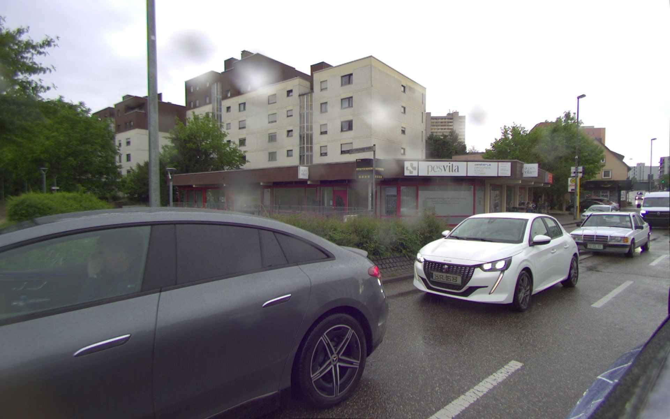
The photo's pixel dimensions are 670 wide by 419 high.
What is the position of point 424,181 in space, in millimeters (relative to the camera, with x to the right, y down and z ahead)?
(5857, -1466, 21597)

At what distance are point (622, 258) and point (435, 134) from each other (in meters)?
61.1

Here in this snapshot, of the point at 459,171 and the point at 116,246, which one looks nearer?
the point at 116,246

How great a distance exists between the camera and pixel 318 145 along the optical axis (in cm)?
4551

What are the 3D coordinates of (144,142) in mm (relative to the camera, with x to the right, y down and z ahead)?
(-32363, -10538, 60256)

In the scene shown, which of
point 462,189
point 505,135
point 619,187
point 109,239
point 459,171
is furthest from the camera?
point 619,187

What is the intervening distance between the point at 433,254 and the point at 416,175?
605 inches

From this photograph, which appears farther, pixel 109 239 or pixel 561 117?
pixel 561 117

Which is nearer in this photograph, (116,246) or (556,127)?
(116,246)

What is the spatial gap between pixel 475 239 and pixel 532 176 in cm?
2253

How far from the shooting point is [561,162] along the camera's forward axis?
3719 cm

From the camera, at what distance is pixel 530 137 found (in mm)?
41666

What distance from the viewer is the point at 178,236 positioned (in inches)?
83.4

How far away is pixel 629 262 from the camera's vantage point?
34.3ft

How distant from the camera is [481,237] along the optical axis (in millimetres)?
5919

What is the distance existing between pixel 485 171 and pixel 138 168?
55.9 metres

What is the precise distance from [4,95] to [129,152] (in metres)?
63.0

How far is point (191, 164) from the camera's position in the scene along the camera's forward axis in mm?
38409

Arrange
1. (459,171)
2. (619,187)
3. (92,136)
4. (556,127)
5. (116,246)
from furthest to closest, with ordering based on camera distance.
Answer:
1. (619,187)
2. (556,127)
3. (92,136)
4. (459,171)
5. (116,246)

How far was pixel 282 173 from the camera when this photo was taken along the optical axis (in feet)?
86.0

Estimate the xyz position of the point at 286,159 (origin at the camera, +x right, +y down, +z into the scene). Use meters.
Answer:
(-6.31, -6.25, 49.33)

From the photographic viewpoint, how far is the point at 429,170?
800 inches

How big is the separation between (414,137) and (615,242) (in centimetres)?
4003
